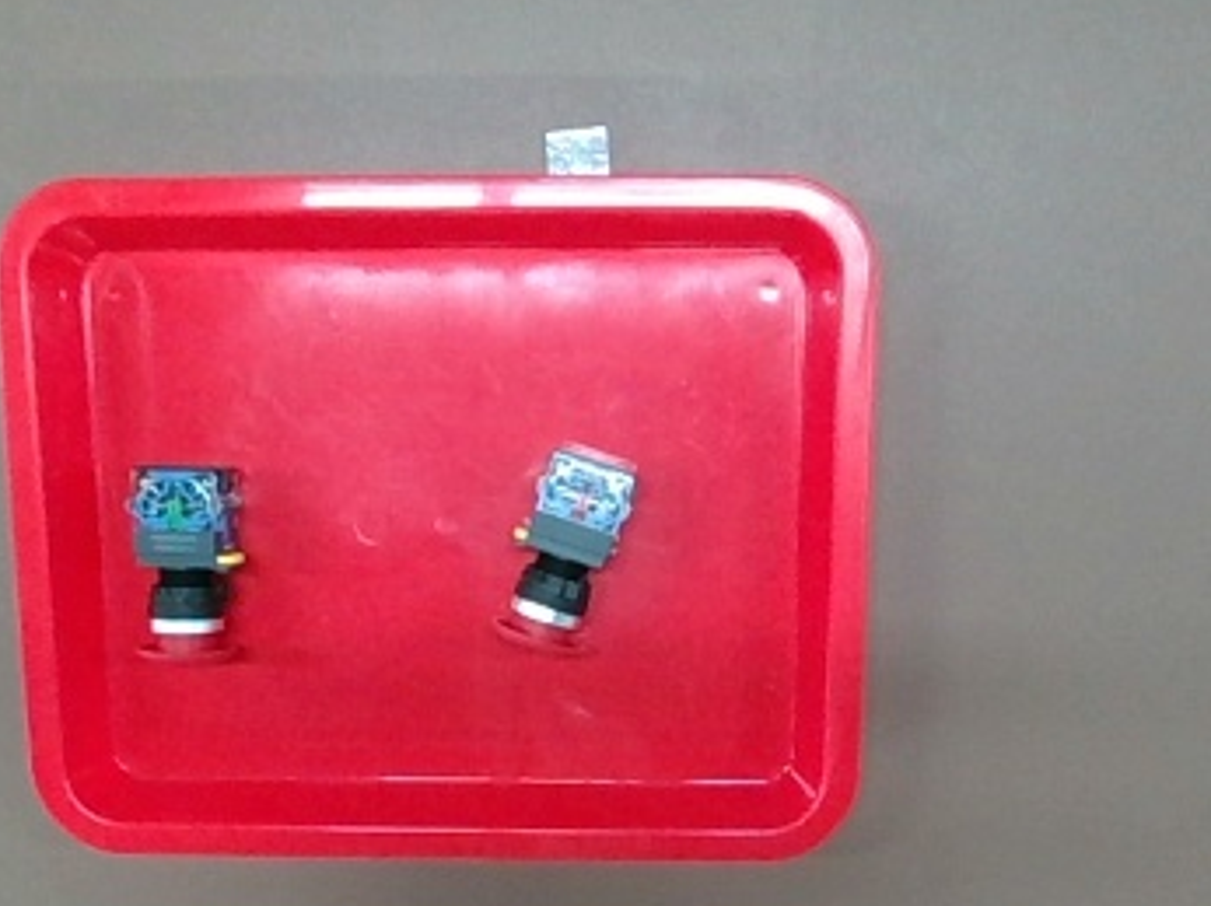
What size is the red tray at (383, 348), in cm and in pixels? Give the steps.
Actual span ≈ 32.7 cm
Opposite edges: (15, 519), (866, 519)
Span in pixels = 866 - 15 = 851 px
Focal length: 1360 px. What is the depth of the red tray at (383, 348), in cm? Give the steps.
Distance = focal length × actual span / span in pixels = 1360 × 32.7 / 851 = 52.3 cm
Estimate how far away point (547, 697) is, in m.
0.559
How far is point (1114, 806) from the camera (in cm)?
56.4
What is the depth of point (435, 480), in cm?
54.4
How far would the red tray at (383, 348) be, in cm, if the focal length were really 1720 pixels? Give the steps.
Distance = focal length × actual span / span in pixels = 1720 × 32.7 / 851 = 66.1 cm
